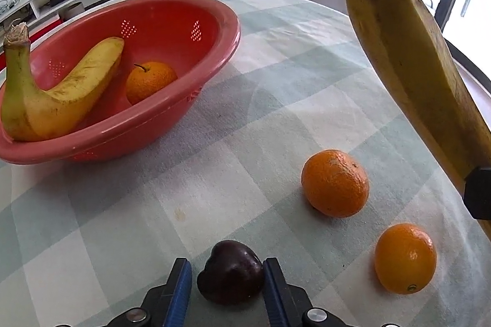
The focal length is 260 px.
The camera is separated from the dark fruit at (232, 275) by 4.1 inches.
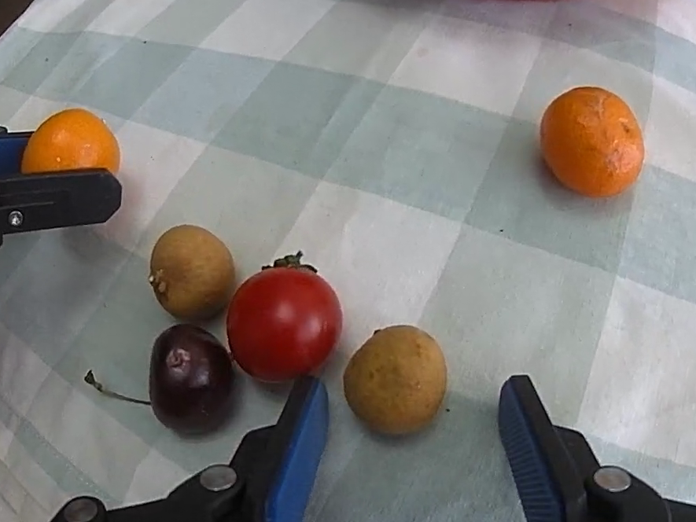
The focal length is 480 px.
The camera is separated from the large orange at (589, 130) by 5.5 inches.
